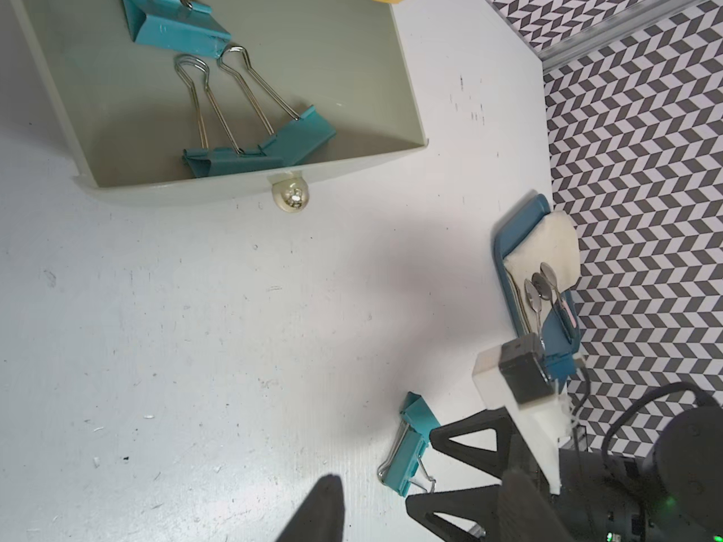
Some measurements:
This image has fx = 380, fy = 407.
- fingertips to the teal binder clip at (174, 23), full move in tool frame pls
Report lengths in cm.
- left by 13.7cm; up by 10.8cm; forward by 20.2cm
